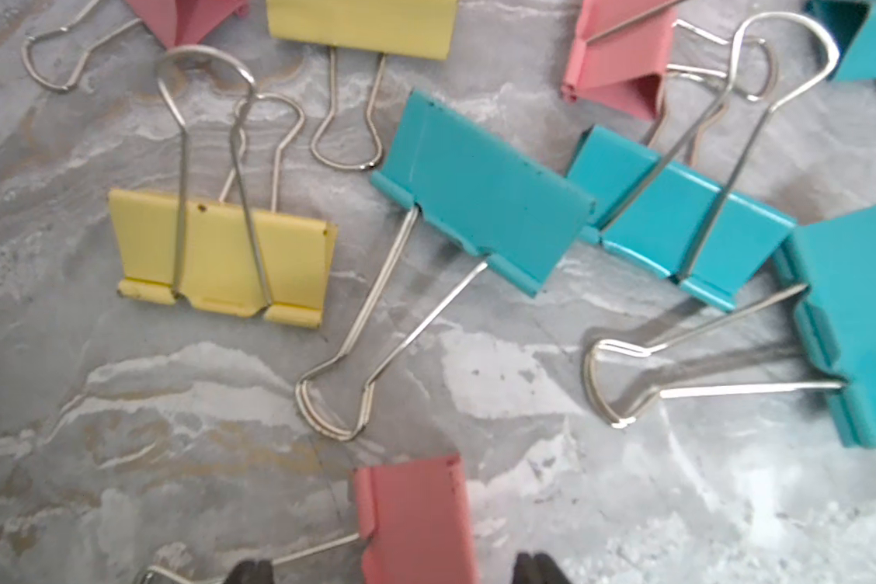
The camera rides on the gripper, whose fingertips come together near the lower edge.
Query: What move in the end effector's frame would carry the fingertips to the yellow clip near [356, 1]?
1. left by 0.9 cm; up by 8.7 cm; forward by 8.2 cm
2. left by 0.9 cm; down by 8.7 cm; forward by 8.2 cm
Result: 1. left by 0.9 cm; up by 8.7 cm; forward by 8.2 cm
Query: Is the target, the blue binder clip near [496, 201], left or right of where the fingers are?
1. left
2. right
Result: 2. right
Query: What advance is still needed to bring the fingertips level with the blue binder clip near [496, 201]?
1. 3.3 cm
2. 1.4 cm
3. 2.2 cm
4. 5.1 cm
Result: 4. 5.1 cm
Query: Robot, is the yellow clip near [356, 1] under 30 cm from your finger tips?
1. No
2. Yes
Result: 2. Yes
